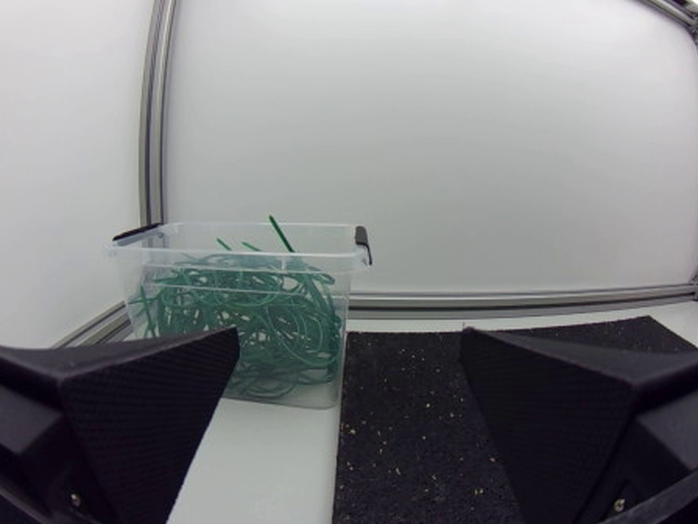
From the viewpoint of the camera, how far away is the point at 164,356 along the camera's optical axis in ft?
0.212

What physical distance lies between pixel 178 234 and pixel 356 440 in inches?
14.63

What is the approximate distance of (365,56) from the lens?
545 millimetres

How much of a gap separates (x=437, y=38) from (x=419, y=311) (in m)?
0.496

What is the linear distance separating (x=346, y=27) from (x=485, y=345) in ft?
2.040

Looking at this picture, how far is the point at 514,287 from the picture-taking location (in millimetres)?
646

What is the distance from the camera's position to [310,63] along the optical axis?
1.802 feet

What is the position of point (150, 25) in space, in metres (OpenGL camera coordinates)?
(-0.382, 0.444, -0.483)

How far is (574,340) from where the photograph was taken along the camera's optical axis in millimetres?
461

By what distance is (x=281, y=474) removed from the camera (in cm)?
26.0

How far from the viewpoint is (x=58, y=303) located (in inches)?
14.46

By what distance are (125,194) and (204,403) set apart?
1.925ft

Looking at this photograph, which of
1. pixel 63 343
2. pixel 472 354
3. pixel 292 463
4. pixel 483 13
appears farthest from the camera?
pixel 483 13

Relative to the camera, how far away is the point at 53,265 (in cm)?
35.8

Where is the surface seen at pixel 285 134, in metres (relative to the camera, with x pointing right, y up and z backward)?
(-0.111, 0.222, -0.584)

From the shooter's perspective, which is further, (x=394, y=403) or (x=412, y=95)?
(x=412, y=95)

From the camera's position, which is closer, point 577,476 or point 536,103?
point 577,476

